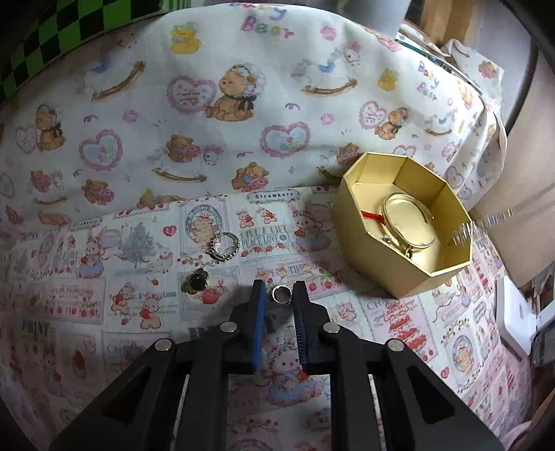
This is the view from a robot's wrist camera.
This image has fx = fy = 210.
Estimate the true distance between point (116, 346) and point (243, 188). 154 mm
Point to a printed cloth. (399, 323)
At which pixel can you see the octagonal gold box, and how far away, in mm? (402, 226), 169 mm
